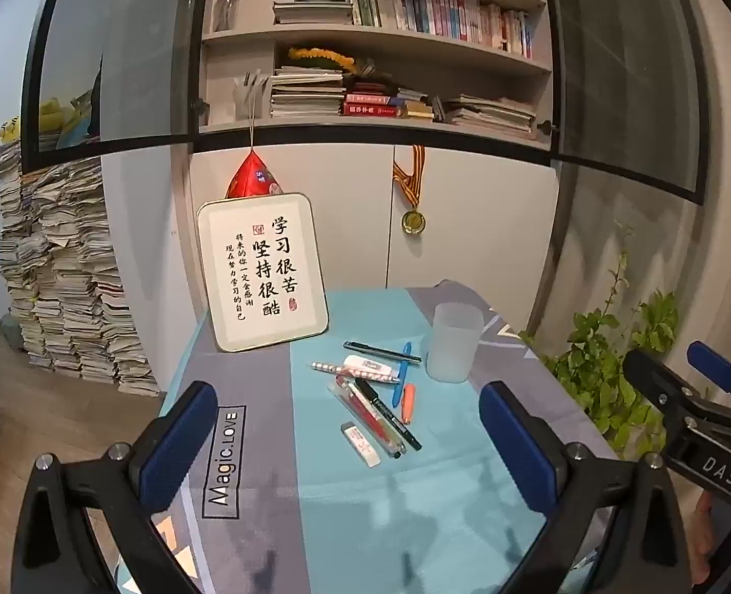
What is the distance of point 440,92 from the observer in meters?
0.867

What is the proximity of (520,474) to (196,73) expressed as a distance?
2.929 ft

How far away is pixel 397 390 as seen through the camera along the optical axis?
1.325 feet

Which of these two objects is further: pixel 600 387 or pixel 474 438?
pixel 600 387

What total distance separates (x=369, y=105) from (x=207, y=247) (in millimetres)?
522

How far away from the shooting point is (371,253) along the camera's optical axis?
0.828 m

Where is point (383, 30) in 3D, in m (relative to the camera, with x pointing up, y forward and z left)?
(0.680, 0.589, -0.054)

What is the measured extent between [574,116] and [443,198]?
53.0 centimetres

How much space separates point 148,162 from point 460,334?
2.472 feet

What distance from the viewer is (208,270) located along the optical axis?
0.439 m

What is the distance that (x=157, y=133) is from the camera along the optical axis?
0.487 m

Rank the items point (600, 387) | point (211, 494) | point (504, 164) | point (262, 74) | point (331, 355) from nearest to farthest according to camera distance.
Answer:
point (211, 494) < point (331, 355) < point (600, 387) < point (262, 74) < point (504, 164)

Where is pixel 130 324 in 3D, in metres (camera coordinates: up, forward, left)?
(-0.096, 0.848, 0.793)

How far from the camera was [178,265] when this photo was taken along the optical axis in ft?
2.289

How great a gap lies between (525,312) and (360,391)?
2.682 feet

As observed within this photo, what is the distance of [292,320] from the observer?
0.497 meters

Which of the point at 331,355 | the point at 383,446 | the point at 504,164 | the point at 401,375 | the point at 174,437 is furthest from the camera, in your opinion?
the point at 504,164

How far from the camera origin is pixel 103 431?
0.776m

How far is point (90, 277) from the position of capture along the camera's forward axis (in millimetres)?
758

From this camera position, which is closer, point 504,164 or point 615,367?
point 615,367

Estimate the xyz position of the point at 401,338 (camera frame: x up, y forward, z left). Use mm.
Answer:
(-69, 521, -61)

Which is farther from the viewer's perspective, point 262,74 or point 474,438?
point 262,74

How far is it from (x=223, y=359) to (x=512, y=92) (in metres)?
1.186
